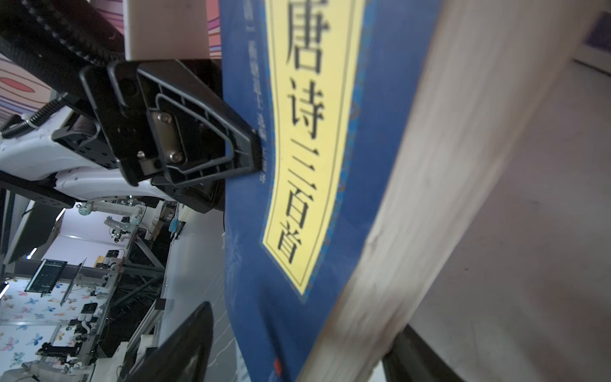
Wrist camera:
Operator here: in the gripper camera, should I jog up or down to aim at the yellow label? up
Looking at the image, how far left or right of the fingertips is the yellow label (cm)? 0.4 right
